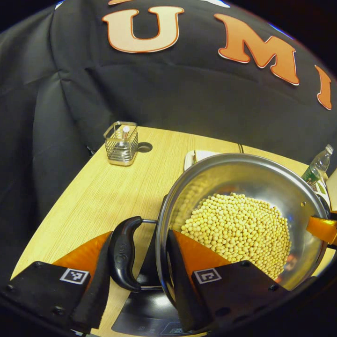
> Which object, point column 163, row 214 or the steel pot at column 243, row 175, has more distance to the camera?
The steel pot at column 243, row 175.
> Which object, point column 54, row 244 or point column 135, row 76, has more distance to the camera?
Point column 135, row 76.
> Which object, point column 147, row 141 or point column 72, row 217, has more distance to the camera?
Point column 147, row 141.
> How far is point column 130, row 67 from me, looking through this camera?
~16.8 in.
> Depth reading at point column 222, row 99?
~19.1 in.
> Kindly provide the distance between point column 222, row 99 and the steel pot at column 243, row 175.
~15.6 in.
